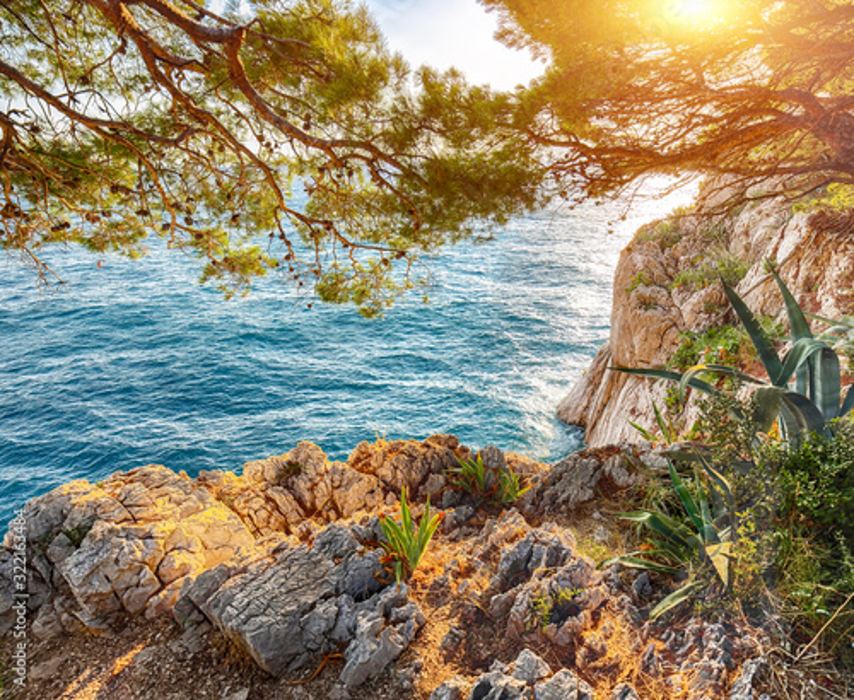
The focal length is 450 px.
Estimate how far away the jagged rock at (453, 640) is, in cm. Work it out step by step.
Edge pixels: (460, 627), (444, 653)
Physical size: about 22.5 cm
Size in the image = sqrt((460 - 444)^2 + (653 - 627)^2) = 31 px
Distance from the camera = focal length * physical size / size in the image = 450 * 22.5 / 31 = 326.6 cm
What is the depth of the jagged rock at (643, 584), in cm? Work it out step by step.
Edge pixels: (645, 571), (645, 598)
Physical size: about 20.3 cm
Size in the image = 598 - 571 = 27 px
Distance from the camera = focal length * physical size / size in the image = 450 * 20.3 / 27 = 338.3 cm
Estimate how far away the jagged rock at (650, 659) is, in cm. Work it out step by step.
Edge pixels: (651, 642), (651, 676)
Physical size: about 21.3 cm
Size in the image = 676 - 642 = 34 px
Distance from the camera = focal length * physical size / size in the image = 450 * 21.3 / 34 = 281.9 cm
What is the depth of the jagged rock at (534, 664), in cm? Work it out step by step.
Edge pixels: (518, 655), (548, 676)
Physical size: about 23.1 cm
Size in the image = sqrt((548 - 518)^2 + (676 - 655)^2) = 37 px
Distance from the camera = focal length * physical size / size in the image = 450 * 23.1 / 37 = 280.9 cm
